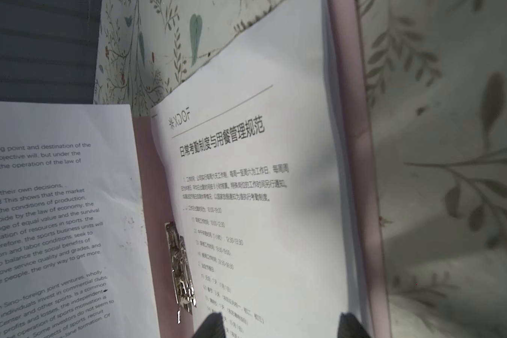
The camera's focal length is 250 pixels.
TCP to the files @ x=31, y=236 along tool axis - 8.8 centimetres
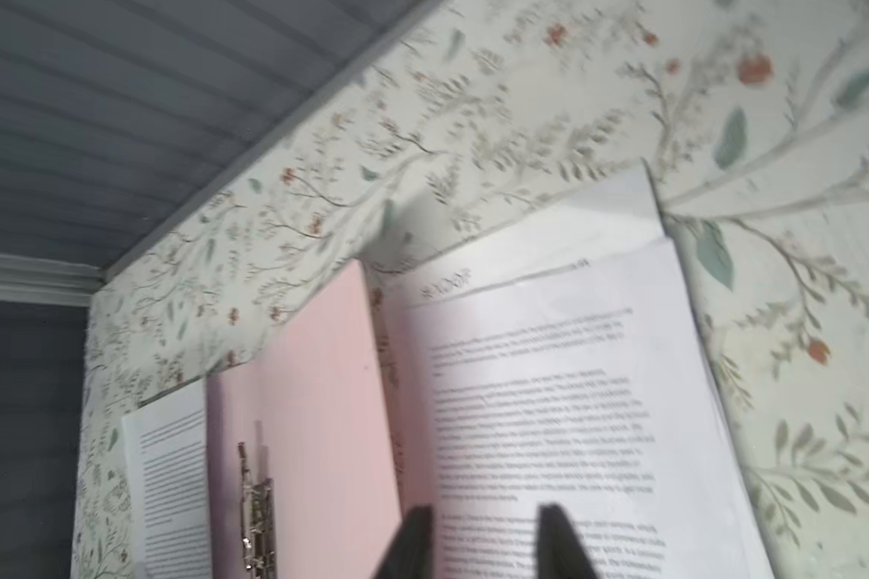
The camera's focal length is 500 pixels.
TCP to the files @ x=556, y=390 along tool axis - 16.3 centimetres
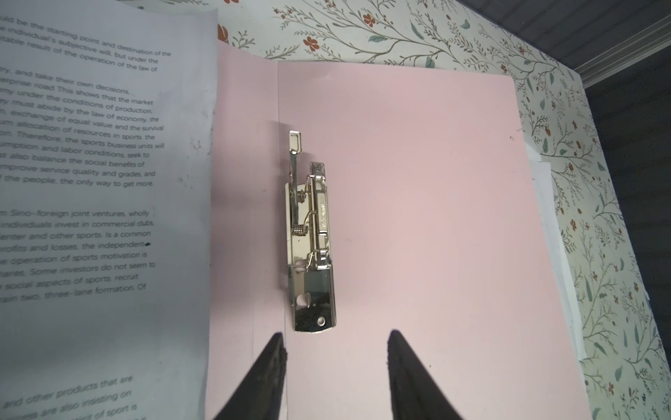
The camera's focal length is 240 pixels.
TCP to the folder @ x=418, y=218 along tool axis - 11.3 centimetres
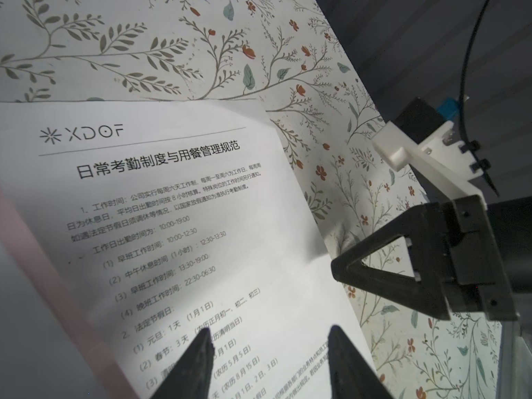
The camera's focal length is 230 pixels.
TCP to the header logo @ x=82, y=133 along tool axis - 9.4 centimetres
